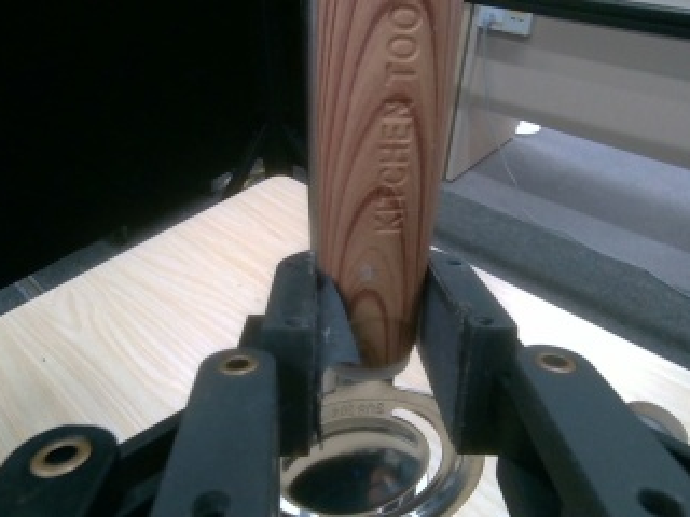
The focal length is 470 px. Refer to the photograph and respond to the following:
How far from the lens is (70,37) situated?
3.357 feet

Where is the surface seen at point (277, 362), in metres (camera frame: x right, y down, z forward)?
(-0.011, 0.017, 0.075)

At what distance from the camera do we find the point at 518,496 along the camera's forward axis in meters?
0.07

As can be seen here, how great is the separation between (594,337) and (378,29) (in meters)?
0.47

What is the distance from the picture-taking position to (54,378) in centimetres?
41.6

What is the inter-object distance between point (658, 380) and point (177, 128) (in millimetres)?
1297

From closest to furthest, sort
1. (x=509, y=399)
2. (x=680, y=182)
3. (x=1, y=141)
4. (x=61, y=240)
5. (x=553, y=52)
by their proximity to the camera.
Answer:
1. (x=509, y=399)
2. (x=1, y=141)
3. (x=61, y=240)
4. (x=553, y=52)
5. (x=680, y=182)

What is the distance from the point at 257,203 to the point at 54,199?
2.701 feet

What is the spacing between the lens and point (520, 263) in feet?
5.21

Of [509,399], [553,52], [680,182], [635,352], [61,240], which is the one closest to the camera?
[509,399]

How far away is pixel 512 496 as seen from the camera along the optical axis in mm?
72

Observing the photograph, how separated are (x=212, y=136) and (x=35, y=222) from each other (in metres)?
0.56

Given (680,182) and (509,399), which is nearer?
(509,399)

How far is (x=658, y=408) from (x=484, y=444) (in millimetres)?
423

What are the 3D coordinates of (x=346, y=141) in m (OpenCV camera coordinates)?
(0.000, -0.021, 0.083)

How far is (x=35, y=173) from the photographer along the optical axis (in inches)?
43.24

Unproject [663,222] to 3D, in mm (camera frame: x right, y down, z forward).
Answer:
(1167, -131, 1765)

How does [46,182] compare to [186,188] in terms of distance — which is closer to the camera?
[46,182]

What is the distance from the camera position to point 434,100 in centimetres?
8.0

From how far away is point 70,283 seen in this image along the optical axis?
508 millimetres

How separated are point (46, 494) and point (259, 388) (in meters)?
0.03

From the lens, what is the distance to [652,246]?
1663mm

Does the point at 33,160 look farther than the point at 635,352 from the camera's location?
Yes
